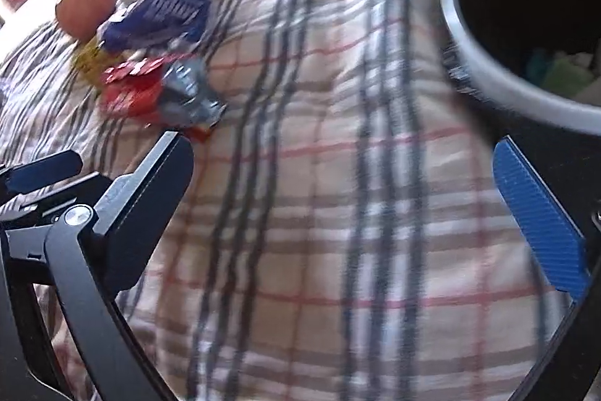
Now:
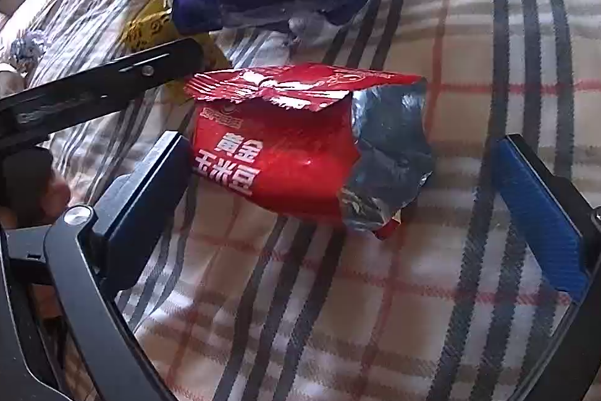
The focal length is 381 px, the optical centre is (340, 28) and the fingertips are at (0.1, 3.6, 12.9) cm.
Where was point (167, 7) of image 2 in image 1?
[101, 40]
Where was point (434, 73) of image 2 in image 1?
[235, 59]
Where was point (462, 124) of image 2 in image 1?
[244, 80]
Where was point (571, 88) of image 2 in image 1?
[303, 54]
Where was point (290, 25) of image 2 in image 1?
[171, 45]
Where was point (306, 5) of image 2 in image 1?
[172, 31]
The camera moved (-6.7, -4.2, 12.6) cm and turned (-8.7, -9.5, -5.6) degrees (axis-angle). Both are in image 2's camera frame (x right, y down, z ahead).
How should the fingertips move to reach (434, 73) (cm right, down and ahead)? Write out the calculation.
Match in image 1: (235, 59)
Lens distortion: small
With the camera's turn undone = (235, 59) rotated by (8.7, 9.5, 5.6) degrees = (301, -6)
Disparity in x = 301 - 434 = -133 px
Pixels from centre = 301 - 340 = -39 px
Depth = (focal length * move right - pixels from centre * move ahead) / disparity = (381 * (-6.7) - (-39) * 12.6) / (-133) = (-2552.7 - (-491.4)) / (-133) = -2061.3 / (-133) = 15.5 cm
Right of the camera = (x - centre x) * depth / focal length = (434 - 340) * 15.5 / 381 = 3.8 cm
Down from the camera = (y - centre y) * depth / focal length = (73 - 28) * 15.5 / 381 = 1.8 cm
From the fingertips = (right, down, depth) - fingertips = (3.8, 1.8, 15.5) - (0.1, 3.6, 12.9) = (3.7, -1.8, 2.6) cm
Would closing now pinch that exact spot? no
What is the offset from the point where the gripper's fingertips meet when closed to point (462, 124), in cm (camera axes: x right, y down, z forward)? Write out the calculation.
Match in image 1: (244, 80)
Lens distortion: too large to triangulate
Estimated depth ≈ 12.8 cm
Right of the camera ≈ 4.4 cm
Down from the camera ≈ 3.4 cm
From the fingertips = (right, down, depth) - fingertips = (4.4, 3.4, 12.8) - (0.1, 3.6, 12.9) = (4.3, -0.2, -0.1) cm
Would closing now pinch that exact spot? maybe
